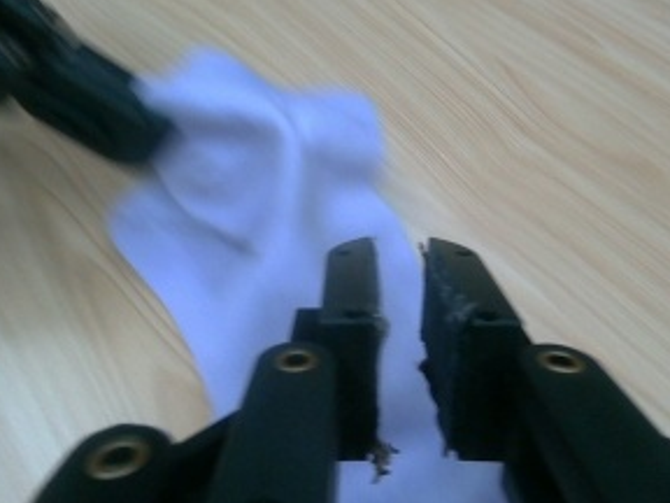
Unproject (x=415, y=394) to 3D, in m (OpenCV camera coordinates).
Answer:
(0.027, 0.048, 0.169)

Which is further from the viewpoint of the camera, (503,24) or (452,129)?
(503,24)

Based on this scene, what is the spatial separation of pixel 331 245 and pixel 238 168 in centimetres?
4.9

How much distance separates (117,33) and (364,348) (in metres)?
0.268

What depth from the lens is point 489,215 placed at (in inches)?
8.47

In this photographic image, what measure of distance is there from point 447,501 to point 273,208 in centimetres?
12.0

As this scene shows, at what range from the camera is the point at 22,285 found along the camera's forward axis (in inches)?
7.57

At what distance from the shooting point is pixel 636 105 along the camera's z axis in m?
0.254

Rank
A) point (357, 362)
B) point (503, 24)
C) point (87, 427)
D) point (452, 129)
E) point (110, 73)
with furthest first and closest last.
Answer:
point (503, 24) > point (452, 129) > point (110, 73) > point (87, 427) > point (357, 362)

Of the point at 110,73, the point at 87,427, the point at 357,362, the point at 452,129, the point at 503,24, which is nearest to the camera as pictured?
the point at 357,362

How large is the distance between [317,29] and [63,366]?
211 millimetres

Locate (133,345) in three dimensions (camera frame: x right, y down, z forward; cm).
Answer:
(-7.1, 3.4, 18.1)

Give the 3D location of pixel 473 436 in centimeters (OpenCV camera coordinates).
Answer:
(2.1, 2.9, 7.7)

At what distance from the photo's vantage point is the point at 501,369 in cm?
7.5

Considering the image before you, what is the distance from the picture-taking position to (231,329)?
0.599ft

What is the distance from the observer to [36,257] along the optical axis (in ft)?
0.653

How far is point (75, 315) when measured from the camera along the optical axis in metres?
0.186

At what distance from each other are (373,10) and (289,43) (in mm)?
56

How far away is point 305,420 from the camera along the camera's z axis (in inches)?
2.35

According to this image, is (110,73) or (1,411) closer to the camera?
(1,411)

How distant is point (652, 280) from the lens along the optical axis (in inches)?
7.86

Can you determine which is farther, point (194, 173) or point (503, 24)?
point (503, 24)
